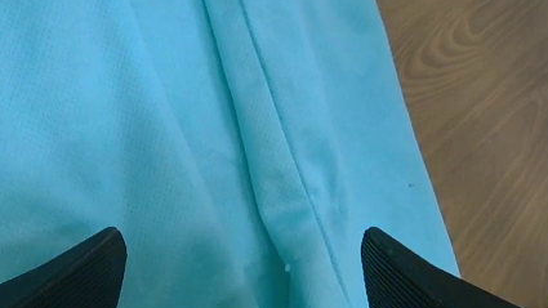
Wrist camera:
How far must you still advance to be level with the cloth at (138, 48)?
61 mm
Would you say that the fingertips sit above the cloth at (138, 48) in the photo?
No
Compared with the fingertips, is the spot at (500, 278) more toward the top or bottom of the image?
Bottom
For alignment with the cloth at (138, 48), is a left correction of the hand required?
Yes
